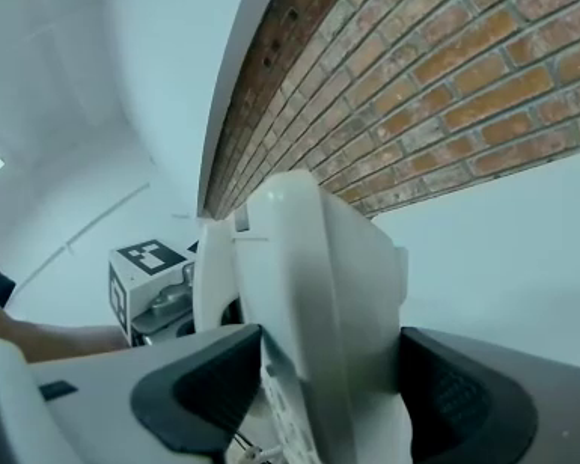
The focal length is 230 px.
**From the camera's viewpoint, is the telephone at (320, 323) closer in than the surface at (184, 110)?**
Yes.

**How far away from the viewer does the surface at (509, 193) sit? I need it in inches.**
12.0

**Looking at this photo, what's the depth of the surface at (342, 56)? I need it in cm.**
45.8

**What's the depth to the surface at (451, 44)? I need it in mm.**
276

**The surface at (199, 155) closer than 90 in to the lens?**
Yes.

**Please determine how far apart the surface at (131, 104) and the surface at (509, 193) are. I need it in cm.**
282.7

